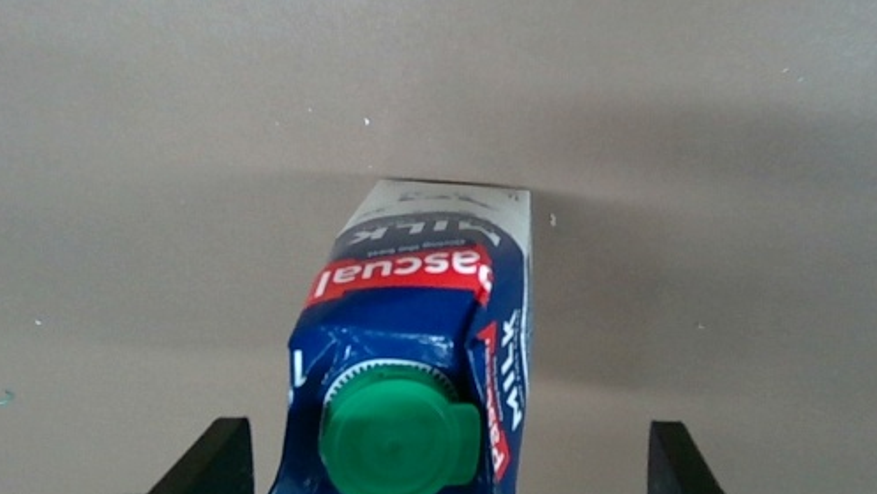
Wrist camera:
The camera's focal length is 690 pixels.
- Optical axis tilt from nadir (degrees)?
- 18°
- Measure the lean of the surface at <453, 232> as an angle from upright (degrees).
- 0°
